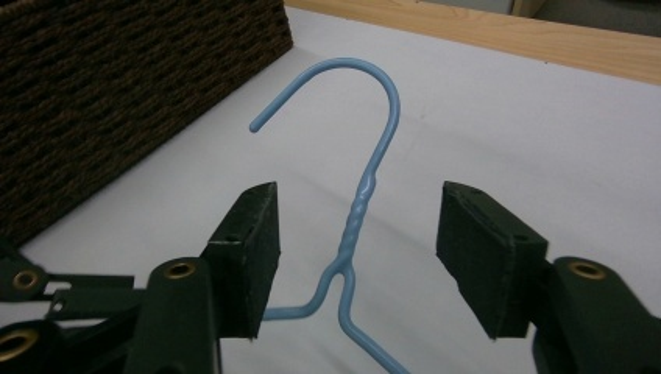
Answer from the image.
How much more distant than the point at (298, 317) is the point at (526, 25)? Answer: 0.147 meters
What distance is there between the point at (526, 25) and the woven wicker basket at (117, 80)? Answer: 0.353 meters
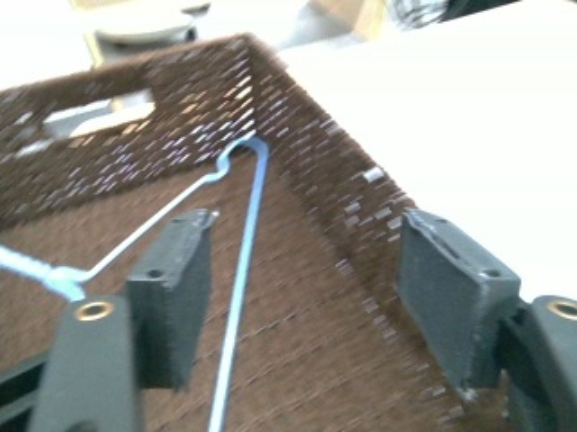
How much more distant than the basket wall at (316, 153) is the point at (402, 38)? Answer: 0.290 meters
What distance is there between the basket wall at (316, 153) and the point at (471, 222)? Answer: 0.157 meters
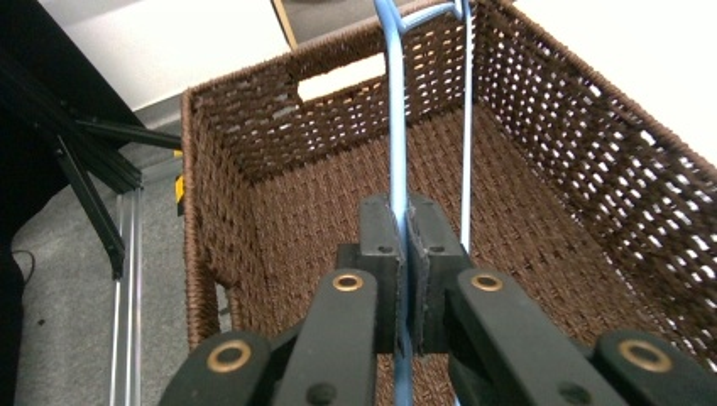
How much more distant than the point at (337, 44) is the point at (240, 161)? Answer: 0.055 meters
What distance is there between the point at (352, 129) and the point at (240, 161)? Answer: 0.111 meters
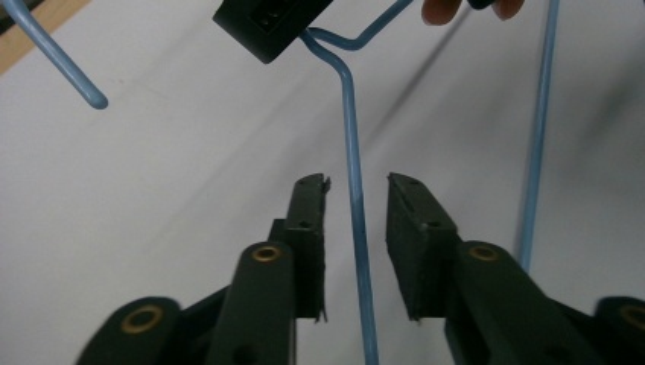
How much more distant than the point at (600, 236) is the point at (537, 88)? Answer: 0.030 meters
What distance is there between the point at (168, 98) and the point at (600, 236)? Answer: 0.235 meters
